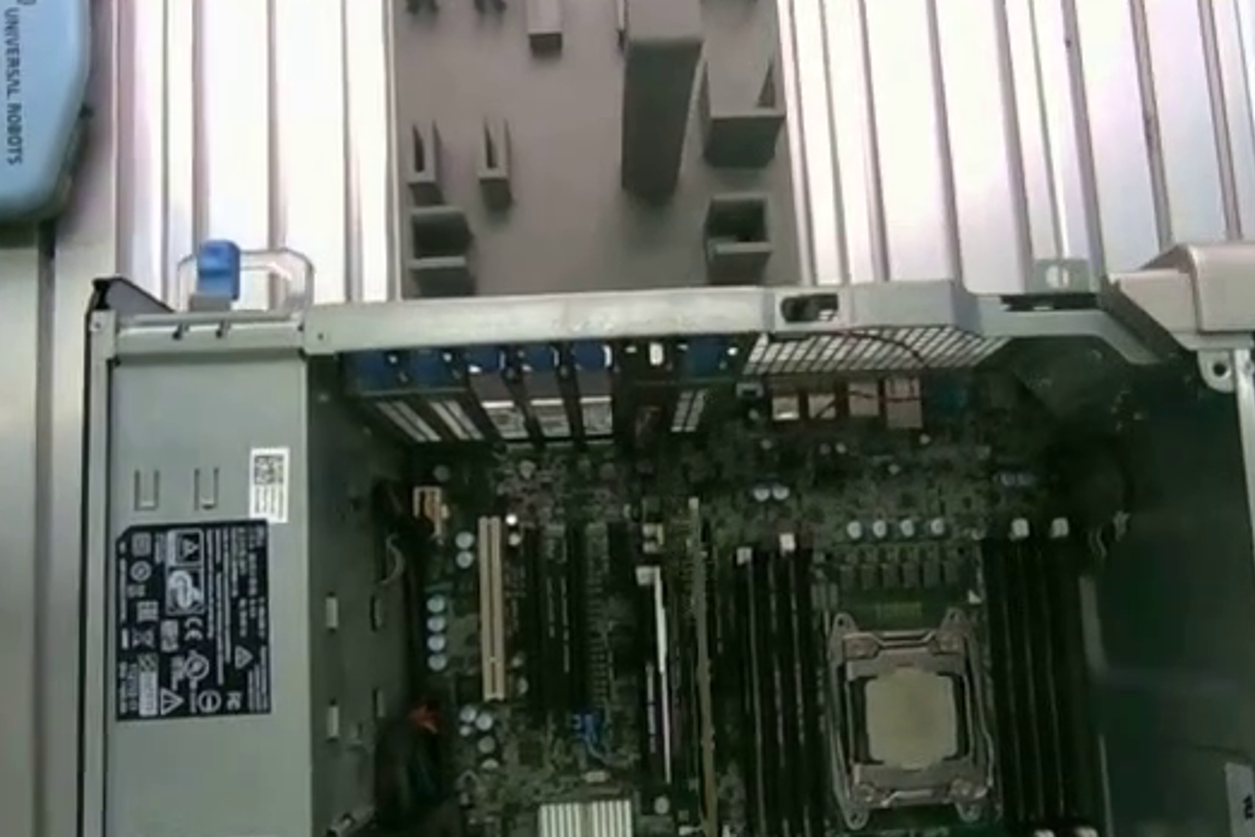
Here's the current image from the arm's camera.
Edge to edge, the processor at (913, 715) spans 4.7 centimetres.
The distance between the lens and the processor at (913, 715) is 45.5 centimetres.
